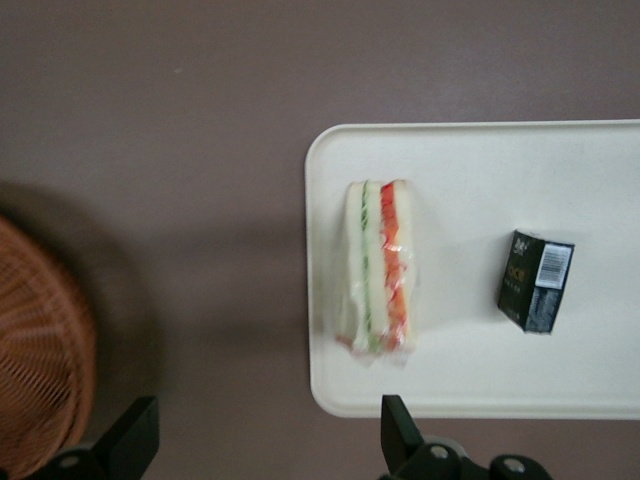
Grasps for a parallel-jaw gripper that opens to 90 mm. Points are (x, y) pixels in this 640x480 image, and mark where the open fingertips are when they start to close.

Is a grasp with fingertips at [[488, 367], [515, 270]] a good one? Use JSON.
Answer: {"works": false, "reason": "finger_hits_object"}

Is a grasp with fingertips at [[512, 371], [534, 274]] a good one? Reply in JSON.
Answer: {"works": false, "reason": "finger_hits_object"}

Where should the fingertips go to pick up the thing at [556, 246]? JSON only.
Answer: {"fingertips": [[487, 274], [571, 284]]}

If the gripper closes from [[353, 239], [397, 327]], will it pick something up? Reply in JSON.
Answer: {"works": false, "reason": "too_narrow"}

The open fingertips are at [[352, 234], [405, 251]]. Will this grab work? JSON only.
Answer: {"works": false, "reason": "too_narrow"}

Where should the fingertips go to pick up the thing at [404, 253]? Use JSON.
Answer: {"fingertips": [[328, 265], [425, 266]]}

